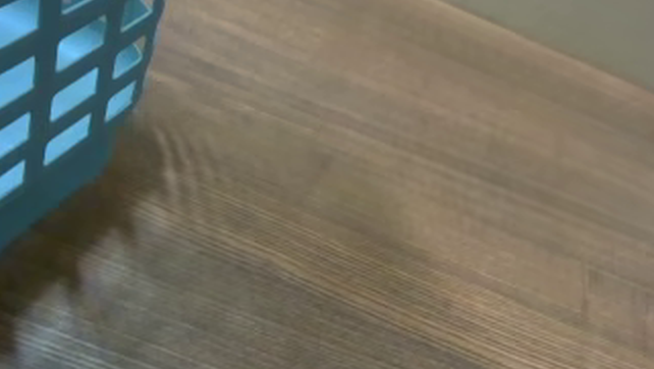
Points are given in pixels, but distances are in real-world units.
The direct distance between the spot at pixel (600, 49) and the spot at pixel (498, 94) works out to 15.2 centimeters.
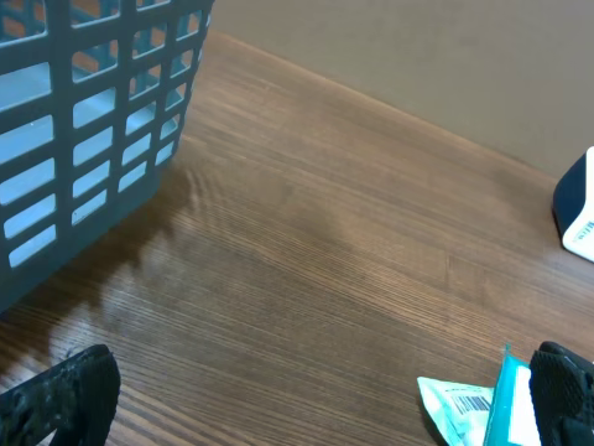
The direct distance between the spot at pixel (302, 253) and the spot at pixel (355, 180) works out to 13.2 centimeters.
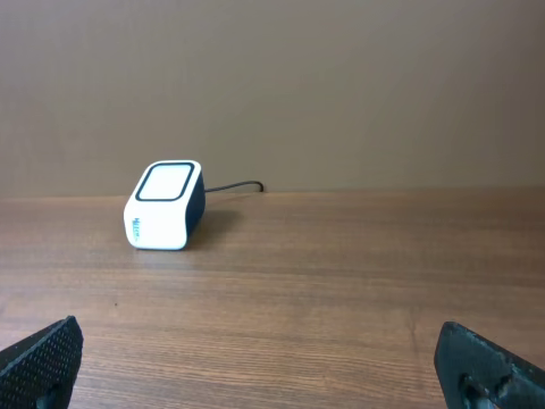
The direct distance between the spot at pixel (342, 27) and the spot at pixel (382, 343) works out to 41.3 centimeters.
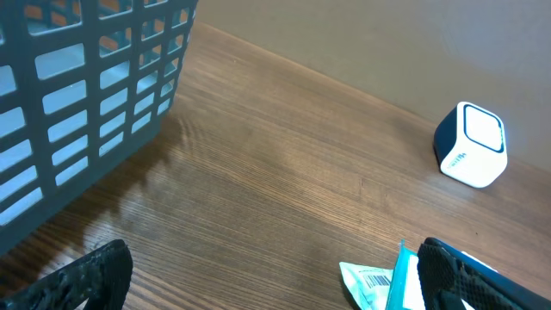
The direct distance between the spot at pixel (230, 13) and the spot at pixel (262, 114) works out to 27.8 centimeters.
